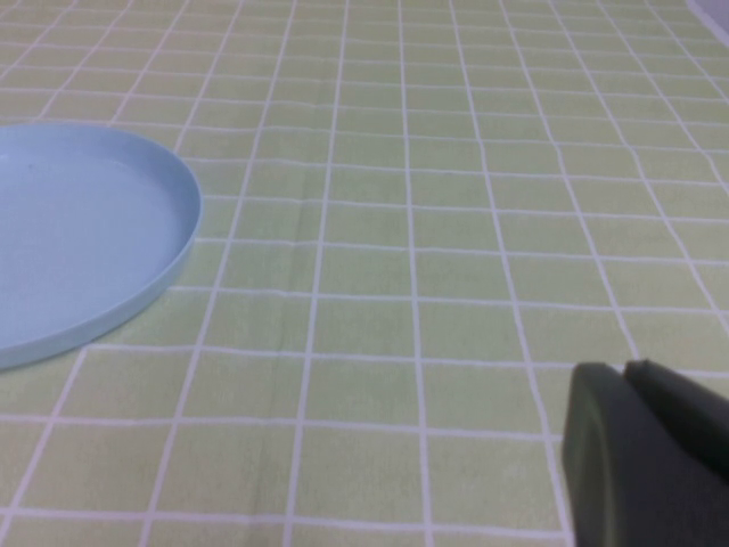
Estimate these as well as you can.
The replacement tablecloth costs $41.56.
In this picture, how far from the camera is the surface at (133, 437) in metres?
0.276m
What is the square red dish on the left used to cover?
The dish on the left is round and blue, not square and red, and it doesn't appear to be covering anything.
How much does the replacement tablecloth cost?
$41.56
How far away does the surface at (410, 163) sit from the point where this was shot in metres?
0.449m
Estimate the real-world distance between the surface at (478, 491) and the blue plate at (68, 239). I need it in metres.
0.250m
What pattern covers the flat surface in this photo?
A grid of pale lines
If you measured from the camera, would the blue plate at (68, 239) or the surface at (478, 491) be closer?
the surface at (478, 491)
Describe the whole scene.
A light blue, round, shallow object sits at the left edge on a greenish surface marked with pale lines. A dark, blurry shape, likely part of the gripper, intrudes at the lower right. The rest of the surface is mostly empty.
